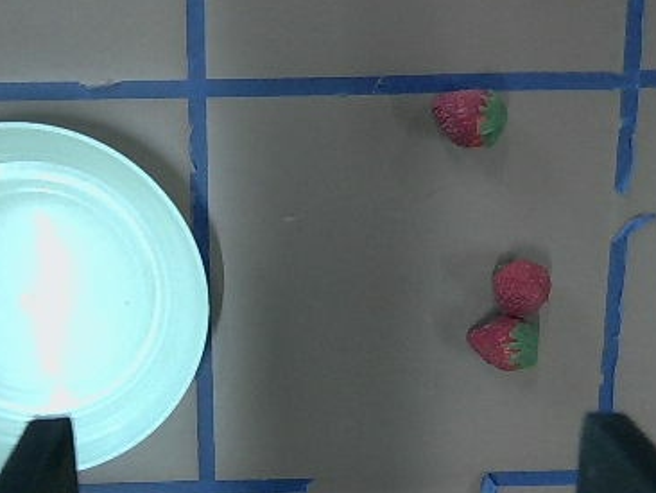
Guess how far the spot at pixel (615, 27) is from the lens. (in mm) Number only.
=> 464
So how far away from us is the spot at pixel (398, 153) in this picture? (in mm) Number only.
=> 469
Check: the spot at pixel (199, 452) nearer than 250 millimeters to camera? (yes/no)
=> No
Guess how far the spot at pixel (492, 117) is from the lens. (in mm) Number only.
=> 437
